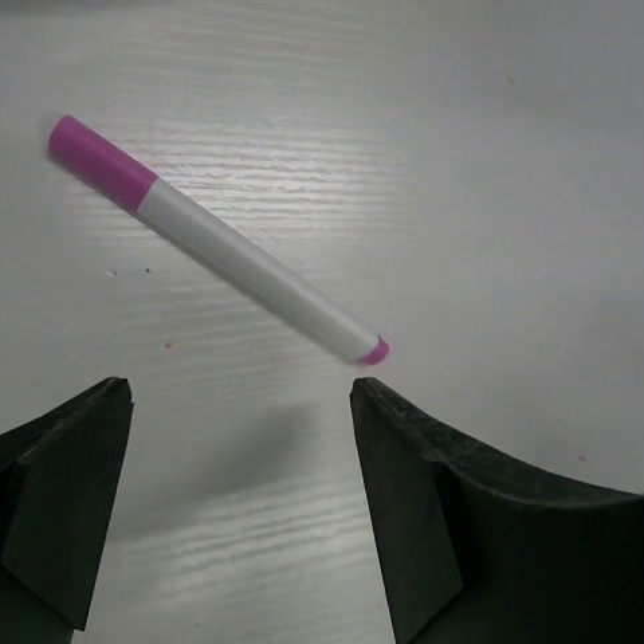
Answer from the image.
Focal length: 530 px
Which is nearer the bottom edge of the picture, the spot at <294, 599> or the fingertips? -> The spot at <294, 599> is nearer the bottom of the picture than the fingertips.
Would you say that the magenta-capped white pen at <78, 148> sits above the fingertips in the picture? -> Yes.
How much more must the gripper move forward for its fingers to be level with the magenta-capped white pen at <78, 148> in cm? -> In the pointing direction, the distance still to close between the jaws and the magenta-capped white pen at <78, 148> is 5.2cm.
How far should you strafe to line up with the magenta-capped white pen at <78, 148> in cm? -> Lining my fingers up with the magenta-capped white pen at <78, 148> takes a sideways move of 4.5cm to the left.
